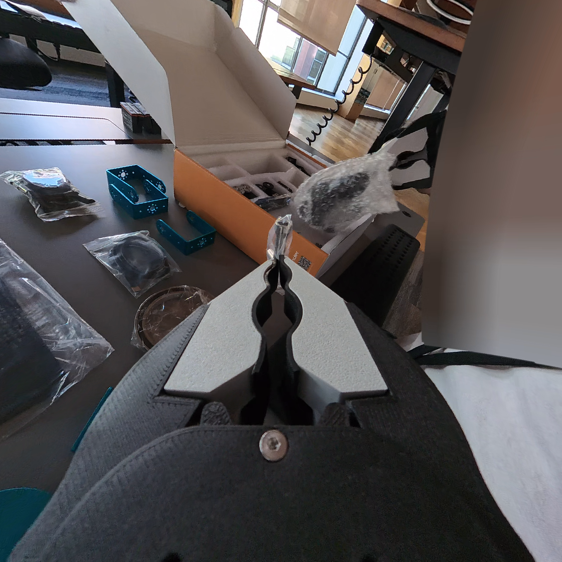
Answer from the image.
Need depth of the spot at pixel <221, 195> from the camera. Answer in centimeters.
34.7 cm
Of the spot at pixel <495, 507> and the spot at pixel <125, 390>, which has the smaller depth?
The spot at pixel <495, 507>
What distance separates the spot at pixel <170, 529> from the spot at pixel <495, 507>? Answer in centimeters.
6.0 cm
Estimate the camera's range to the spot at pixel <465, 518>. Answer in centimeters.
4.1 cm
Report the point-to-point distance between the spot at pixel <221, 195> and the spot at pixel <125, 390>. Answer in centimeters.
32.6 cm
